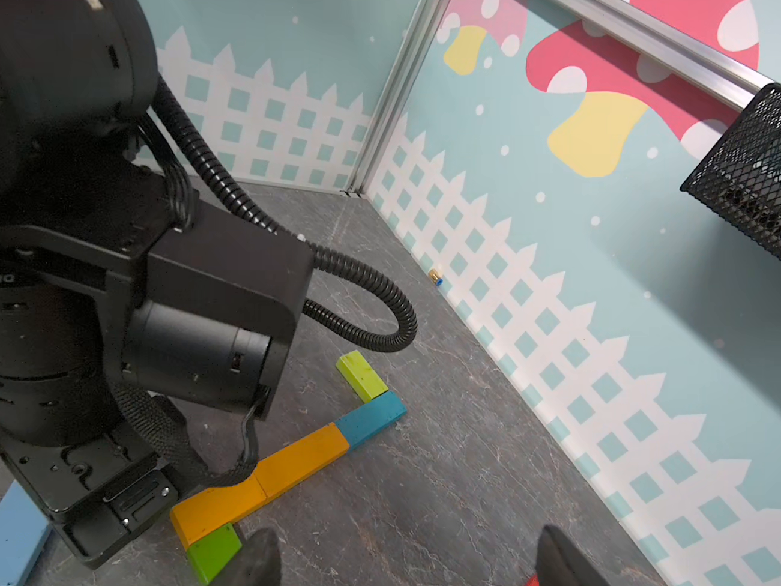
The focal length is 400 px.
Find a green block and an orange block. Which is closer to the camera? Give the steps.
Green block: at (353, 365), depth ≈ 46.7 cm
Orange block: at (320, 448), depth ≈ 37.5 cm
Comparison: 37.5 < 46.7
Closer: orange block
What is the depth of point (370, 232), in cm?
73.1
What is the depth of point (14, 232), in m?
0.116
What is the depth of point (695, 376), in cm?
50.4
